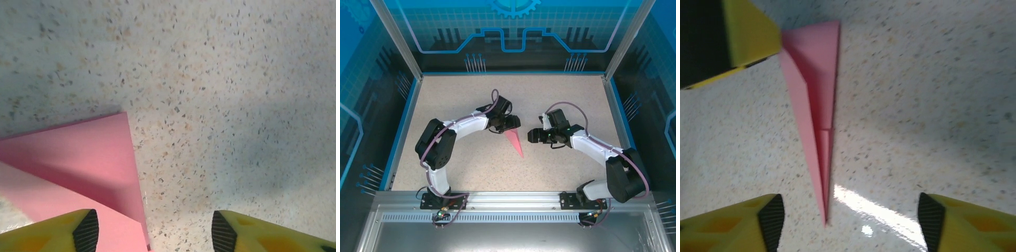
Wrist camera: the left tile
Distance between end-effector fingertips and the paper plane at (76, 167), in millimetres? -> Something like 61 millimetres.
